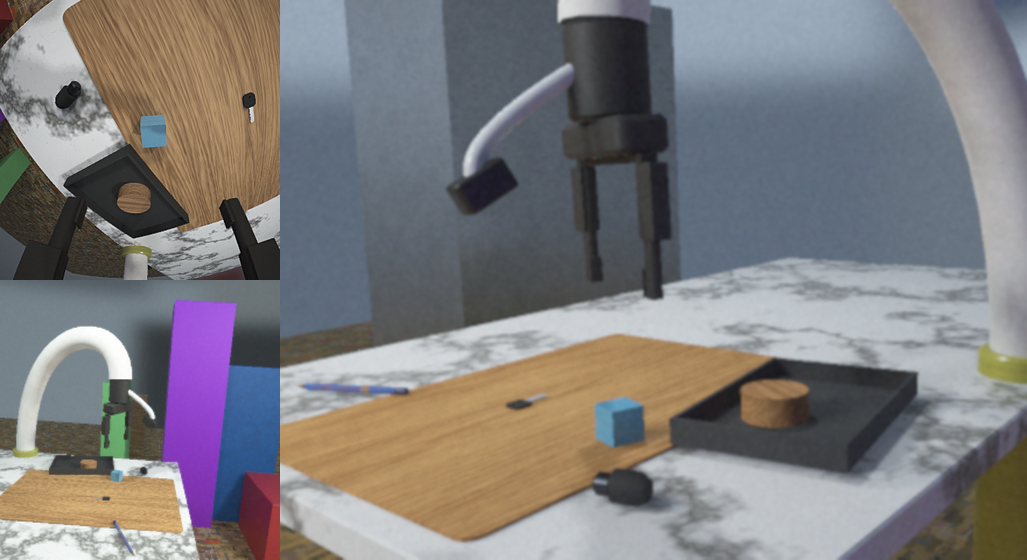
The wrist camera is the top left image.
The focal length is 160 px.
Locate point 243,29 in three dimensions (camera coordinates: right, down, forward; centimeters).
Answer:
(12.2, -13.0, 13.5)

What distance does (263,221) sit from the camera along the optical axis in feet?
1.157

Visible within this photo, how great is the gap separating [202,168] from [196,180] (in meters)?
0.025

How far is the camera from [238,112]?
0.191 meters

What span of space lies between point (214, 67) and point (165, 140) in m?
0.104

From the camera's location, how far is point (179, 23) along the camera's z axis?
0.466 ft

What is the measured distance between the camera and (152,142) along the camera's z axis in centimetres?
18.8

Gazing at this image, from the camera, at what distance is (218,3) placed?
12.3 centimetres

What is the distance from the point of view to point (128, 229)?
0.330m

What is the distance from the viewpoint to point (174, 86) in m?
0.180

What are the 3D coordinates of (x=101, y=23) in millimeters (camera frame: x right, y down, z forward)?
(-42, -127, 146)

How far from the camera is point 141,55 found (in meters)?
0.164

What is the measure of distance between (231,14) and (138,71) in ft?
0.438

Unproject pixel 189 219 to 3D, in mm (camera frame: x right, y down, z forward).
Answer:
(108, 174, 317)

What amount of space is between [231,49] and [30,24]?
25.5 centimetres

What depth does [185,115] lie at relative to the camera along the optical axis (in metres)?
0.198

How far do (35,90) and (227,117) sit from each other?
0.870 ft

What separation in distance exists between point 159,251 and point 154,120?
1.451ft
